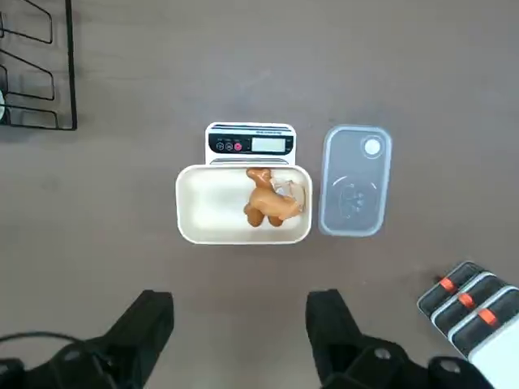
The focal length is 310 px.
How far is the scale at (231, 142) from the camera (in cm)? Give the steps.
Physical size ~ 14.8 cm
Opposite edges: (205, 143), (295, 144)
Apparent size = sqrt((295 - 205)**2 + (144 - 143)**2) = 90 px
Depth = focal length * physical size / apparent size = 310 * 14.8 / 90 = 51.0 cm
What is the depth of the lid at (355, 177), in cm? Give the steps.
Physical size ~ 19.2 cm
Opposite edges: (351, 235), (359, 126)
Apparent size = sqrt((359 - 351)**2 + (235 - 126)**2) = 109 px
Depth = focal length * physical size / apparent size = 310 * 19.2 / 109 = 54.6 cm
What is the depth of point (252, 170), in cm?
48.8
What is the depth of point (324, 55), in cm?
50.8
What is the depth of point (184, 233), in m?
0.464
